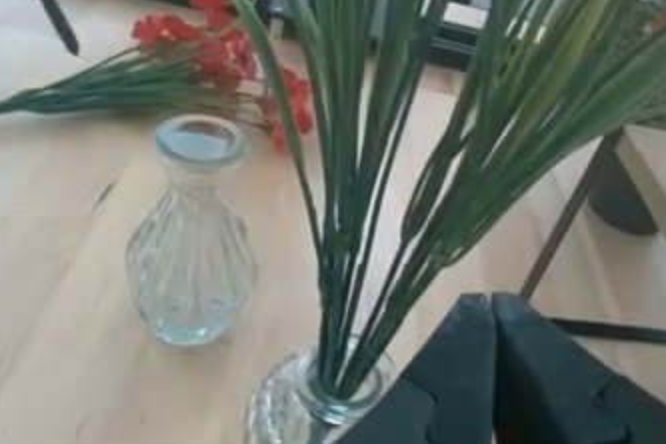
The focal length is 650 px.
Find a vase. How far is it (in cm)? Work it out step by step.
Position in the image: (191, 261)
Edges: (132, 236), (243, 226)
Apparent size = sqrt((243 - 132)^2 + (236 - 226)^2) = 111 px
Real size ≈ 5.1 cm
Distance from the camera = focal length * real size / apparent size = 650 * 5.1 / 111 = 29.9 cm
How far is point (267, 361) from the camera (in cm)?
33.0
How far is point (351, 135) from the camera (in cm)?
16.9
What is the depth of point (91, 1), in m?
0.56
